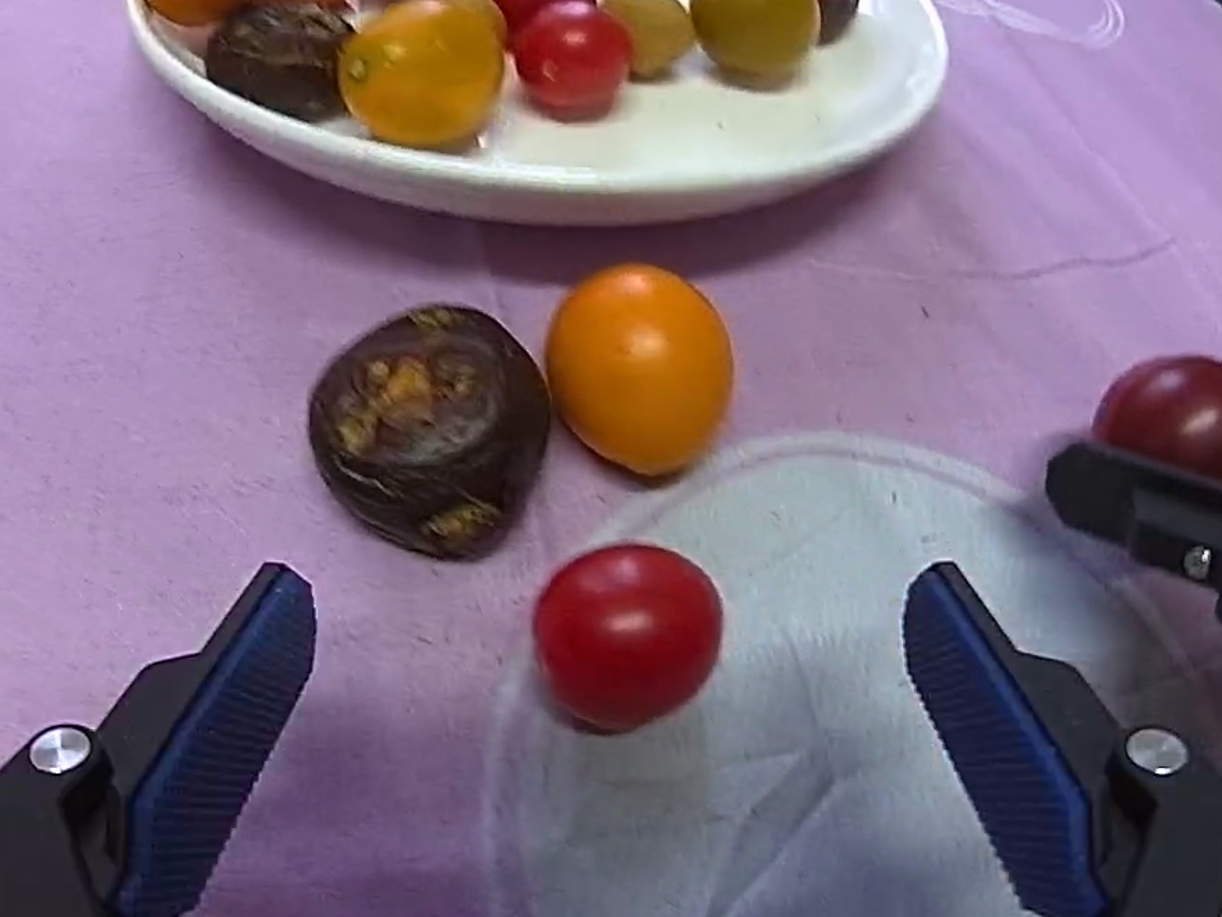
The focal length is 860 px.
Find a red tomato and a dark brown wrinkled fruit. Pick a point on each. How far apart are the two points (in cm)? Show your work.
Red tomato: at (627, 634), depth ≈ 12.1 cm
Dark brown wrinkled fruit: at (428, 429), depth ≈ 14.2 cm
Difference across the image ≈ 4.4 cm
Depth difference = 14.2 - 12.1 = 2.1 cm
Total distance = √(difference across the image² + depth difference²) = √(4.4² + 2.1²) = 4.9 cm
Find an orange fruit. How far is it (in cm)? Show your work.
Location: (641, 370)
Edge pixels: (567, 294), (714, 441)
Size in the image = √((714 - 567)² + (441 - 294)²) = 208 px
Physical size ≈ 3.8 cm
Distance = focal length · physical size / size in the image = 860 · 3.8 / 208 = 15.7 cm
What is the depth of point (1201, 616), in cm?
16.2
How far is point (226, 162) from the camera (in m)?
0.20
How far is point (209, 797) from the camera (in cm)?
7.7
